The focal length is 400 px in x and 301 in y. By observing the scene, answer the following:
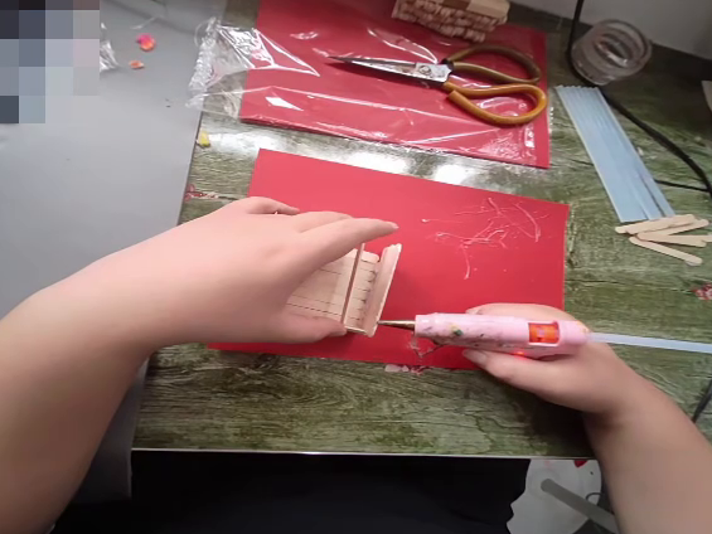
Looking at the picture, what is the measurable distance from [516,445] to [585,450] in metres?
0.069

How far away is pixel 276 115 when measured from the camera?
32.1 cm

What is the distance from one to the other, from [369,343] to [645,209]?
0.339 metres

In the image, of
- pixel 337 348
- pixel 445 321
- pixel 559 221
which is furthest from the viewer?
pixel 559 221

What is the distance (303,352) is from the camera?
0.302m

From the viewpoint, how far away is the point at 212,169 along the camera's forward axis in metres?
0.306

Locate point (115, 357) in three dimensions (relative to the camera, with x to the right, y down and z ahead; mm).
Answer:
(-114, 57, 187)

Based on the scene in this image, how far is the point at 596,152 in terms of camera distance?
40.9 cm

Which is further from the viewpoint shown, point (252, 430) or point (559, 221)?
point (559, 221)

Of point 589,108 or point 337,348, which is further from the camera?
point 589,108

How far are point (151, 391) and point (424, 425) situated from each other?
206 mm

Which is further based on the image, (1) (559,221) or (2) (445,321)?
(1) (559,221)

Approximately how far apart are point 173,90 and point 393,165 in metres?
0.194

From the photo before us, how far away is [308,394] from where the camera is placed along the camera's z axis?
0.984 ft

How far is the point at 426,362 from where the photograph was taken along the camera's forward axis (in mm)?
326

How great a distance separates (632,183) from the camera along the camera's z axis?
0.414m

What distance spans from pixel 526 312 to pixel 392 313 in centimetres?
10.1

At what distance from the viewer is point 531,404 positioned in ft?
1.134

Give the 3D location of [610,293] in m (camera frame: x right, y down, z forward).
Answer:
(0.240, 0.033, 0.388)

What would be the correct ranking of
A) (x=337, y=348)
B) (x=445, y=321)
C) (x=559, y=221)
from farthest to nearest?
(x=559, y=221)
(x=337, y=348)
(x=445, y=321)

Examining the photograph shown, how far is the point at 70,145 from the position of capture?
0.280 meters

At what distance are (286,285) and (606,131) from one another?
1.341ft

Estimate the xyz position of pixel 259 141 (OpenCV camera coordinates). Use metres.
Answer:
(-0.079, -0.136, 0.318)
